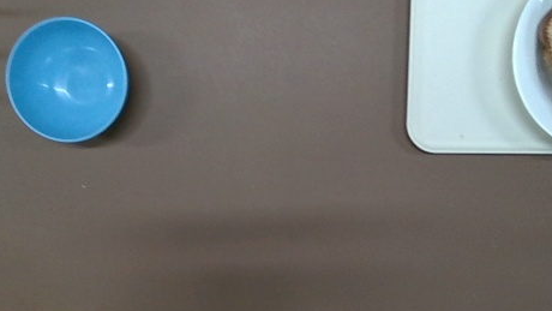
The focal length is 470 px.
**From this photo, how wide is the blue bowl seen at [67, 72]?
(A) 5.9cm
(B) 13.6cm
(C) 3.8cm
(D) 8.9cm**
B

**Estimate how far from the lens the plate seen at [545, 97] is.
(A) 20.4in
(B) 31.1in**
A

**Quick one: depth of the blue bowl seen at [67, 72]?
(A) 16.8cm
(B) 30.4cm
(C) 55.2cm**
C

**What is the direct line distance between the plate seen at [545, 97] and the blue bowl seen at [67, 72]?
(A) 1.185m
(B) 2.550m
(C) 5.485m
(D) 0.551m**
D

